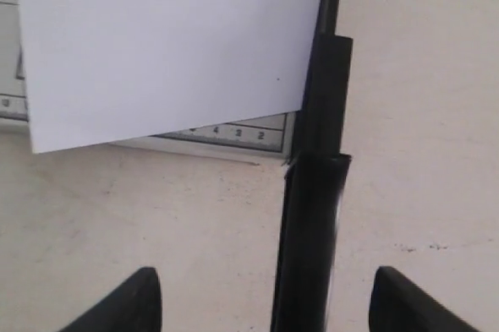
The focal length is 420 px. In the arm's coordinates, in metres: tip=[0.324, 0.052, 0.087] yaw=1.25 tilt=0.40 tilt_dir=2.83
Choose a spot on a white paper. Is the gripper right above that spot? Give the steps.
White paper: at (121, 69)
Going straight down, the gripper lands at: (265, 254)
Error right in the image: about -0.066 m
Error up in the image: about 0.085 m
Image right, in the arm's axes = (cos(yaw), sin(yaw)) = (cos(1.25), sin(1.25)) = (0.315, 0.949)
Image up, in the arm's axes = (-sin(yaw), cos(yaw)) = (-0.949, 0.315)
Move = error right * image right + error up * image up = -0.066 * (0.315, 0.949) + 0.085 * (-0.949, 0.315) = (-0.101, -0.036) m
Goal = tip + move = (0.324, 0.052) + (-0.101, -0.036) = (0.223, 0.016) m
Length of the move = sqrt((-0.101)^2 + (-0.036)^2) = 0.107 m
Lined up (within 0.02 m)? 0.107 >= 0.02, so no
